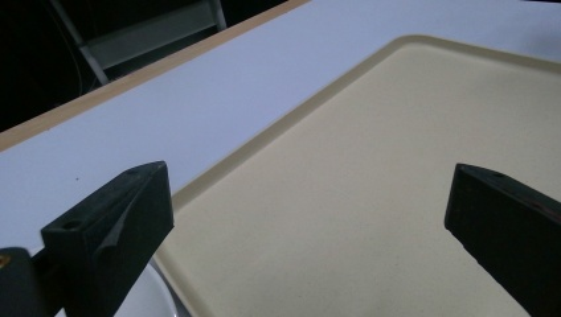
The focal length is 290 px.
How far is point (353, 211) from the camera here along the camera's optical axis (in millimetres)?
202

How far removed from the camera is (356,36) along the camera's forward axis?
40.6 cm

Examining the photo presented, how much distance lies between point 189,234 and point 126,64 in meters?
1.574

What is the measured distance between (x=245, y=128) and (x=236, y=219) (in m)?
0.107

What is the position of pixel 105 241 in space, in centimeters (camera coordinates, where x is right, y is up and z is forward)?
(-3.7, -1.7, 6.0)

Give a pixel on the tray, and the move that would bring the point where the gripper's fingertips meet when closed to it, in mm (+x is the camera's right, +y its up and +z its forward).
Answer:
(369,164), offset (62, 3, 117)

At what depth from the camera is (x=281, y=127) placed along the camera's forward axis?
266 mm

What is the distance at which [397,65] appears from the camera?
0.331 metres

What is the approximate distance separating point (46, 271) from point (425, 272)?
0.178m

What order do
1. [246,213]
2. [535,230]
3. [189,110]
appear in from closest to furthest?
[535,230] < [246,213] < [189,110]

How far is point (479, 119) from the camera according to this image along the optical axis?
0.252 m

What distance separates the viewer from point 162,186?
0.084m

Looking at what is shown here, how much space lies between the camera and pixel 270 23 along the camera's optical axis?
1.579ft

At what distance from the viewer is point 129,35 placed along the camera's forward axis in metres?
1.433

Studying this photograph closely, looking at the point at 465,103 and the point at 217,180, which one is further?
the point at 465,103

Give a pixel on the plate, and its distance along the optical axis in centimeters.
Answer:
(158,299), 16.7 centimeters

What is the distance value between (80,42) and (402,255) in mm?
1619

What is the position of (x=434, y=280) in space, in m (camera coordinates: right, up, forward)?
(0.088, -0.070, 0.164)

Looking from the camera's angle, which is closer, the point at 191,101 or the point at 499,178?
the point at 499,178
